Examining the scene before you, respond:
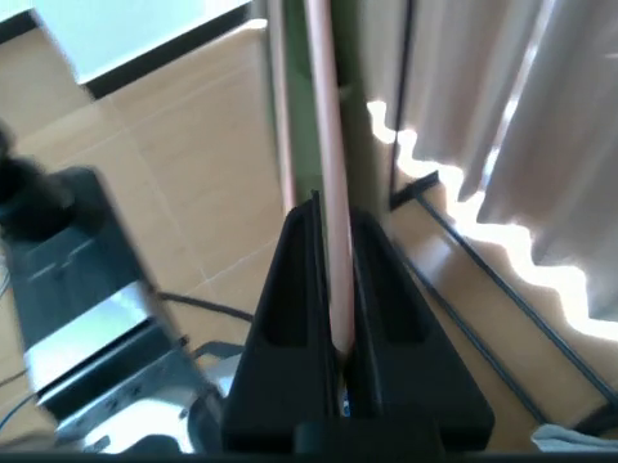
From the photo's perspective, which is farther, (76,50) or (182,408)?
(76,50)

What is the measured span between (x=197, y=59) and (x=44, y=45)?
0.96 m

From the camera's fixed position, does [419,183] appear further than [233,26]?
No

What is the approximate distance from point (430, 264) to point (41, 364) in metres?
0.97

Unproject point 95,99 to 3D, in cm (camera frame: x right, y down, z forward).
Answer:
(-94.6, -58.6, 183.3)

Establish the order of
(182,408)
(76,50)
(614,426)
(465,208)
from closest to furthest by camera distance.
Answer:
(182,408), (614,426), (465,208), (76,50)

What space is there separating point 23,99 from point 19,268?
1899 millimetres

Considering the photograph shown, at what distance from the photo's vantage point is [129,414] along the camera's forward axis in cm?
39.2

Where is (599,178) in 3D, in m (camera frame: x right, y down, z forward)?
(0.593, -0.109, 0.865)

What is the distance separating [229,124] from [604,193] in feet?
3.96

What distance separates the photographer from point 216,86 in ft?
5.60

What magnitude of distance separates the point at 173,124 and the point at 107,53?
44.6 cm

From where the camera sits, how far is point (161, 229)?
1433mm

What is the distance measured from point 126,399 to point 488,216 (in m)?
1.06

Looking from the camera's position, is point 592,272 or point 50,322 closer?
point 50,322

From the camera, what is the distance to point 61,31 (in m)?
1.57

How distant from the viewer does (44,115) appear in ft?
6.07

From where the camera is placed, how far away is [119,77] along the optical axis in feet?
5.94

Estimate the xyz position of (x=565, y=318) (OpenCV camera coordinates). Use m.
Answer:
(0.631, 0.214, 1.039)

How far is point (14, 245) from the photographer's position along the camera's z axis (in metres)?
0.50

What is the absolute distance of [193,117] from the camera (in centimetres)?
164.8

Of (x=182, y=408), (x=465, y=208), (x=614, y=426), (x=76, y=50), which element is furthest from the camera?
(x=76, y=50)

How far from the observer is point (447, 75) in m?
1.00
